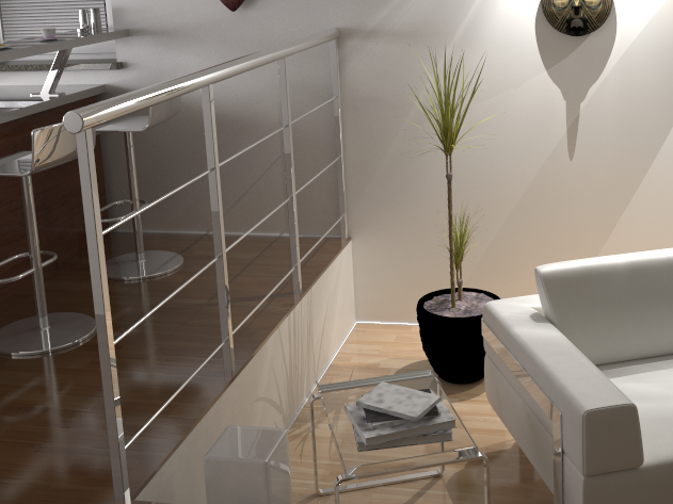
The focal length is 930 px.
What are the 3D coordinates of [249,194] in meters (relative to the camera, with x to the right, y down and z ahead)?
(-0.44, -0.30, 4.79)

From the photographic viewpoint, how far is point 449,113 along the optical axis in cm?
393

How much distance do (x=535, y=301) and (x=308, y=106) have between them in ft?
5.55

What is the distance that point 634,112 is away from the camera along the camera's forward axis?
13.6 feet

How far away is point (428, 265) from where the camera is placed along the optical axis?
183 inches

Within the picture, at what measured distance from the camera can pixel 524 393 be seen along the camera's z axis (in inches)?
122

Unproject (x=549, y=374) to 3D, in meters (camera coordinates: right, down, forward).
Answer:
(0.65, 0.37, 2.86)

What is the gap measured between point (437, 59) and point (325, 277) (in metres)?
1.14

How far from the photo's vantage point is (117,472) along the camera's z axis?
2604 mm

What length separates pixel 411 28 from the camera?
4294mm

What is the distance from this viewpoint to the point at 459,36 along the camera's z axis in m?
4.24

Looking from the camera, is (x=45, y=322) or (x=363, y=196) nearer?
(x=45, y=322)

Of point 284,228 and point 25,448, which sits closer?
point 25,448

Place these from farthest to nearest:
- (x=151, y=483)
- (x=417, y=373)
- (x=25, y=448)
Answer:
(x=417, y=373) > (x=25, y=448) > (x=151, y=483)

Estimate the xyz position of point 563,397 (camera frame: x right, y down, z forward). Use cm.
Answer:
(66, 42, 275)

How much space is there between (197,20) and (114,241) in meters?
1.21

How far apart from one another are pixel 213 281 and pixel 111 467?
166cm

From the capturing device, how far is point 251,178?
4.76 meters

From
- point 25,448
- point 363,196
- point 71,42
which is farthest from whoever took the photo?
point 363,196

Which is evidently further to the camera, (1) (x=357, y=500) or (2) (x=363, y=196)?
(2) (x=363, y=196)

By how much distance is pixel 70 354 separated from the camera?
3.56 m

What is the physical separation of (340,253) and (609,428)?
209 cm

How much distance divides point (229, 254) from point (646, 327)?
207 cm
